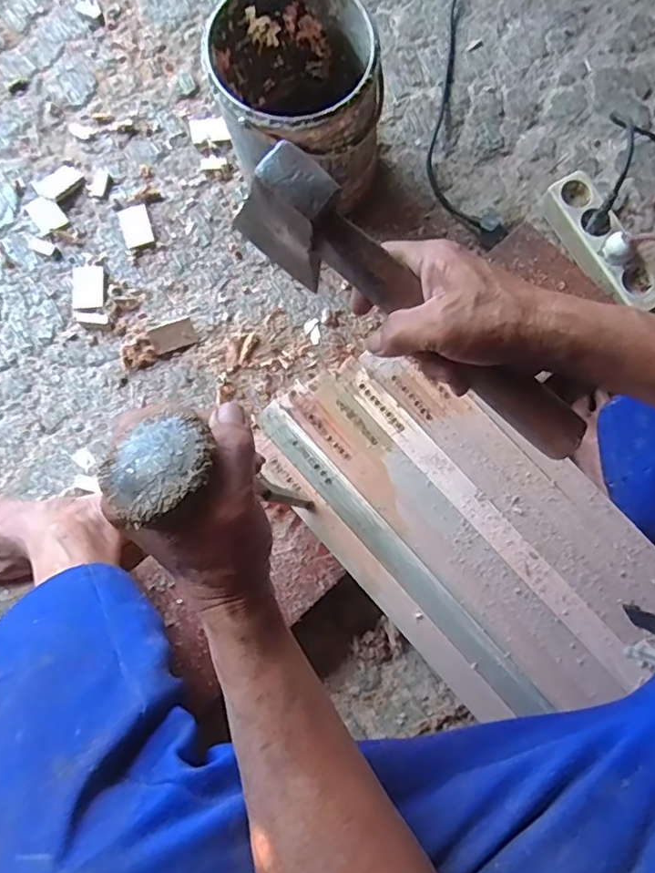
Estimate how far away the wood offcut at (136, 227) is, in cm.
74.1
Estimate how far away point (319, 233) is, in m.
0.36
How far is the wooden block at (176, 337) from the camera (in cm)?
70.5
